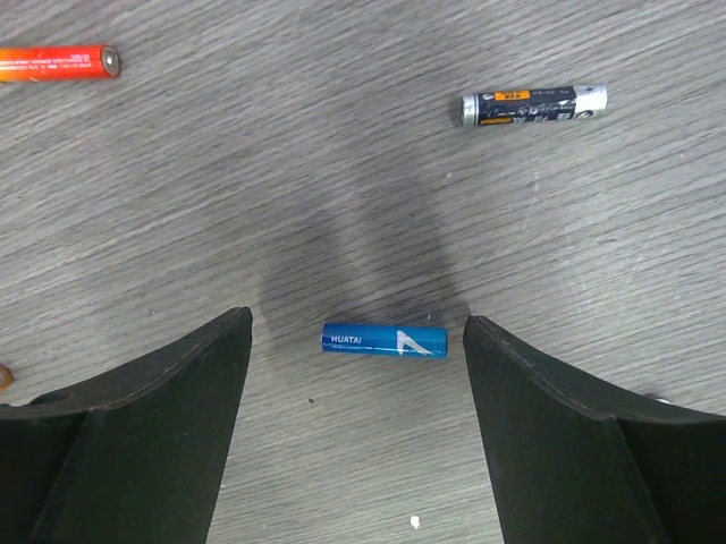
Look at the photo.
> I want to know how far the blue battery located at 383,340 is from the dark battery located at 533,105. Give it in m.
0.087 metres
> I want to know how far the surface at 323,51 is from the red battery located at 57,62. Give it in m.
0.086 metres
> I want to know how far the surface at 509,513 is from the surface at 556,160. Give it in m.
0.104 metres
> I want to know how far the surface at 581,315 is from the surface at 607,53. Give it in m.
0.083 metres
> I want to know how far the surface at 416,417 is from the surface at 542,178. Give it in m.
0.095 metres
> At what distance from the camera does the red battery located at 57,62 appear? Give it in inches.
5.6 inches
